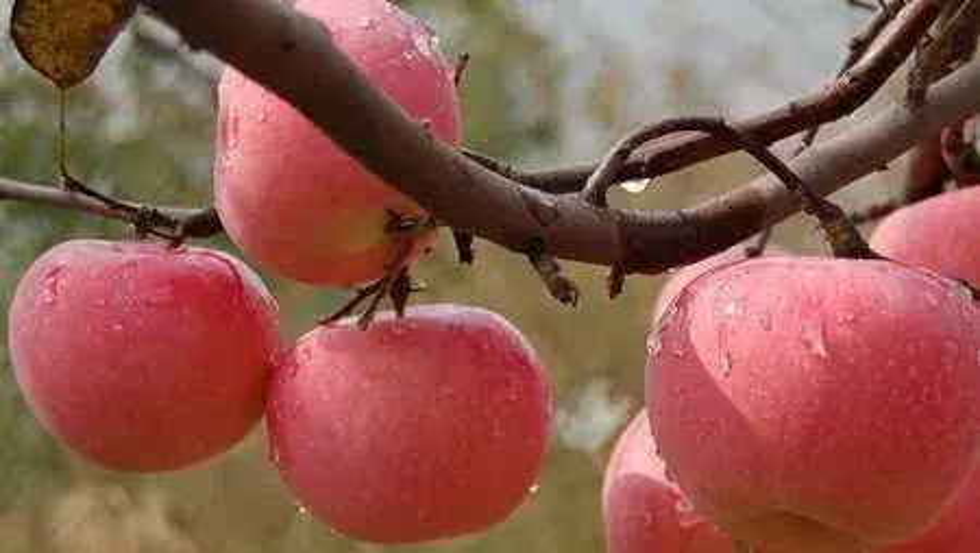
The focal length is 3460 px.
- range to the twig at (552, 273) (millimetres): 890
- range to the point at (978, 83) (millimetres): 1053
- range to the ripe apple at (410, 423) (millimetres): 1010
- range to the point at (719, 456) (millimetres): 939
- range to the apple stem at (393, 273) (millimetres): 960
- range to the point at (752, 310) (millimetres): 943
